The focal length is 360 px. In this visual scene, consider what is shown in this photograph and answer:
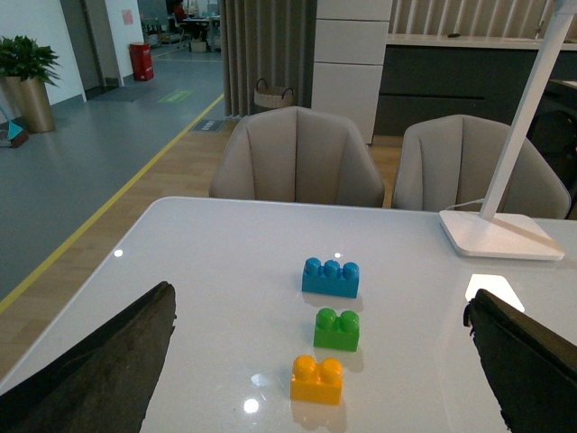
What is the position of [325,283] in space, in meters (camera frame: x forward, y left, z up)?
(0.606, -0.064, -0.104)

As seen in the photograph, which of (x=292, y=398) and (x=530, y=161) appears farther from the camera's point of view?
(x=530, y=161)

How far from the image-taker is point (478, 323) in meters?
0.10

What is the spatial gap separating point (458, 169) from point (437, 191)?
3.75 inches

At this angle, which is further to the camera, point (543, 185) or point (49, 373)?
point (543, 185)

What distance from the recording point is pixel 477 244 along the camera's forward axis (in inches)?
29.29

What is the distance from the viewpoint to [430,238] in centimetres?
79.0

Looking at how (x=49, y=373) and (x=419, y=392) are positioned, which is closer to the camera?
(x=49, y=373)

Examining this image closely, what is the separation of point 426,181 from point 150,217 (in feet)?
2.42

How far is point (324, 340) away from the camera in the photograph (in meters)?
0.51

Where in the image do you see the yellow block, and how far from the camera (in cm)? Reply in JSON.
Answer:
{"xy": [315, 380], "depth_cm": 43.0}

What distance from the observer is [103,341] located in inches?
2.87

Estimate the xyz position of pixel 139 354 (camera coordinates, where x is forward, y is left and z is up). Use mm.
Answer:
(80, 33, -29)

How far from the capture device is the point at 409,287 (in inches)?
25.56

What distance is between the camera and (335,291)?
2.008 ft

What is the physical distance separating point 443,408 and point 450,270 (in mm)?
312

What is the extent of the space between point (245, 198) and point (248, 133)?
179 millimetres

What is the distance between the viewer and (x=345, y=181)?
3.283ft
